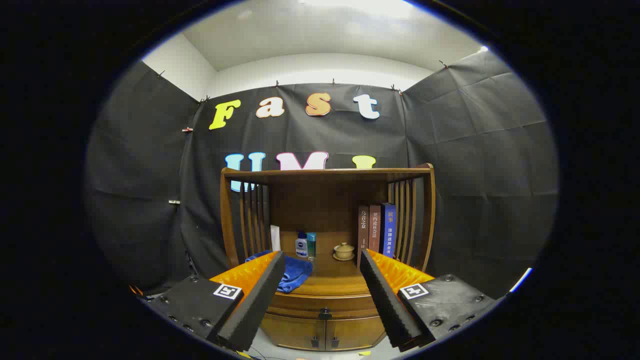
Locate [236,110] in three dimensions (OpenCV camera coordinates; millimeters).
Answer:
(-747, -754, 1114)

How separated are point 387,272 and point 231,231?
1.338 ft

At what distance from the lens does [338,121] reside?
1.124 metres

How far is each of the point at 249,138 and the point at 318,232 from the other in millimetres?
919

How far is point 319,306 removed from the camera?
1.049ft

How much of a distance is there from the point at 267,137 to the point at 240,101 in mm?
583

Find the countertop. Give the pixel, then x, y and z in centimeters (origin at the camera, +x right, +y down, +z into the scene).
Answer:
[330, 280], at (2.0, 33.9, 43.9)

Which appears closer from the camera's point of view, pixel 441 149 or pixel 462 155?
pixel 462 155

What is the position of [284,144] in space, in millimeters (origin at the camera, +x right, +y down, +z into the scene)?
(-277, -338, 1091)

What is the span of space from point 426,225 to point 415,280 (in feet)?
1.119

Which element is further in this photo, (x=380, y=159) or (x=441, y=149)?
(x=380, y=159)

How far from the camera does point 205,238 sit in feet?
3.250

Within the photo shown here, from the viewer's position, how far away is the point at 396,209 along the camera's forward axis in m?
0.548

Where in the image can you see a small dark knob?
(325, 314)

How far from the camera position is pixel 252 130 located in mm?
1095

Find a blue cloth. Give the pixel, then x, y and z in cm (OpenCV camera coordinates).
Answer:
(295, 272), at (-8.4, 28.9, 41.3)

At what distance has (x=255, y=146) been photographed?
1.079m

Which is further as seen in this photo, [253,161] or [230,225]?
[253,161]

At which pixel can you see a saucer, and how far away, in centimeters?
(344, 258), 57.9 centimeters

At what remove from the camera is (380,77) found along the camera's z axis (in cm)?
127.1

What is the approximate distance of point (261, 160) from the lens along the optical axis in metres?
1.067
